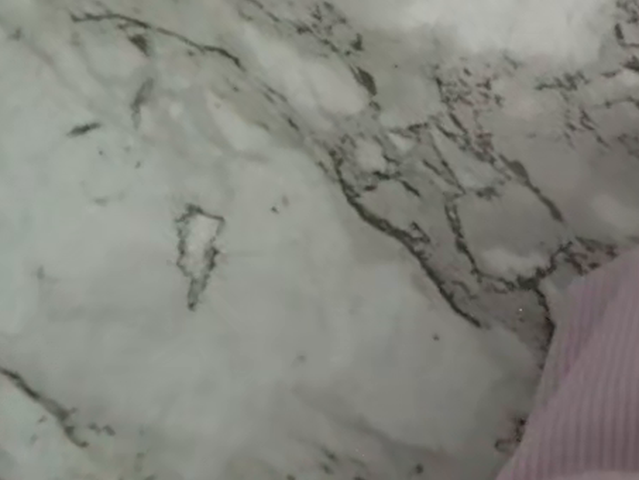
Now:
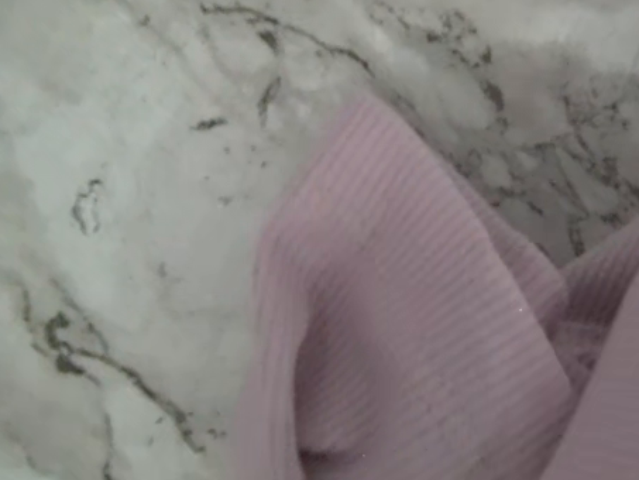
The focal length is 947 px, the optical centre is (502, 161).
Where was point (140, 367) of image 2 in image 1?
[21, 369]
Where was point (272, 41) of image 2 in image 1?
[143, 44]
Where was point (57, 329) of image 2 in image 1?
out of view
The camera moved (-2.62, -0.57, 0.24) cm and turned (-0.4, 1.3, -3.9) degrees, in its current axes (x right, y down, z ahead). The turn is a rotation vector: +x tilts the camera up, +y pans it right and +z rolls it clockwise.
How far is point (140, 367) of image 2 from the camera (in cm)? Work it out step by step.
Same point in image 1: (21, 369)
Lens distortion: small, but non-square pixels can throw off triangulation
Depth ≈ 15.0 cm
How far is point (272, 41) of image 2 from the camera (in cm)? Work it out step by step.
Same point in image 1: (143, 44)
Lens distortion: small, but non-square pixels can throw off triangulation
Depth ≈ 16.4 cm
